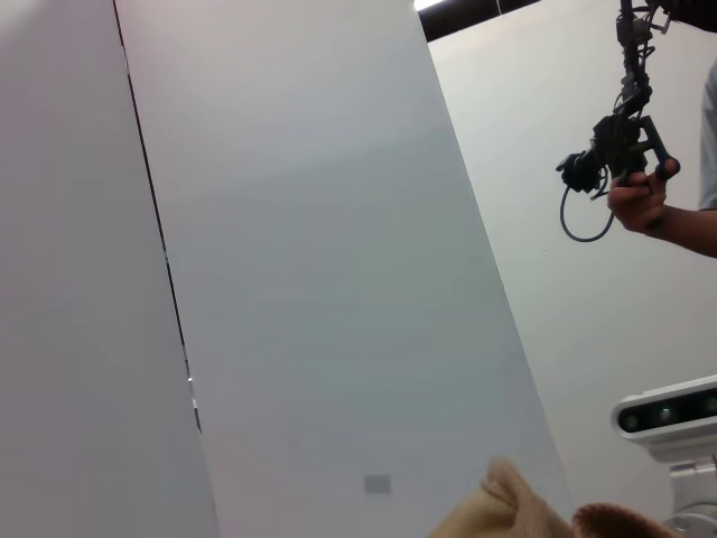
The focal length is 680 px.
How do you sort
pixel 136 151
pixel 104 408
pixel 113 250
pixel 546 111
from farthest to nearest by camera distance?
pixel 546 111 → pixel 136 151 → pixel 113 250 → pixel 104 408

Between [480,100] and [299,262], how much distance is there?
7.157ft

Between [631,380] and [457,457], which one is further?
[631,380]

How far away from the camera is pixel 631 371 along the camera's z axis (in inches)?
88.57

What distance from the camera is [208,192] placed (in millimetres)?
907

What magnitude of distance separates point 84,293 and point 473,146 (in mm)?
2269

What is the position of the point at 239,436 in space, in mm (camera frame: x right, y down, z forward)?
(-136, 201, 833)

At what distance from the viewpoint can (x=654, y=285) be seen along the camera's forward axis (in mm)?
2277

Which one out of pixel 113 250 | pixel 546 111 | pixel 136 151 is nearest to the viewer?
pixel 113 250

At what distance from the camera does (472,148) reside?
276.7 centimetres

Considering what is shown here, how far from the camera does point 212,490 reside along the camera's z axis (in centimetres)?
80.9

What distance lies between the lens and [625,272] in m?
2.322

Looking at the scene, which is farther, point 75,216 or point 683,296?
point 683,296

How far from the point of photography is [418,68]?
89.4 cm

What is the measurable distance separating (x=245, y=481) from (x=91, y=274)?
304 mm

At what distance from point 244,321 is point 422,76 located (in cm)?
39.1

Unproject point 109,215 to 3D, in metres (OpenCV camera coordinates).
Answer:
(-0.281, -0.065, 0.799)

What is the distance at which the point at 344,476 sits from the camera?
0.810 m

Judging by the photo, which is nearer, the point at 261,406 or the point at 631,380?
the point at 261,406

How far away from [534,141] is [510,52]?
46.2cm

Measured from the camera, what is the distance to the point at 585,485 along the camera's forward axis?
2248mm

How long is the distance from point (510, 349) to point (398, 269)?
0.165 metres

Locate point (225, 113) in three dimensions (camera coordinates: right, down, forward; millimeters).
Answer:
(-169, -214, 927)
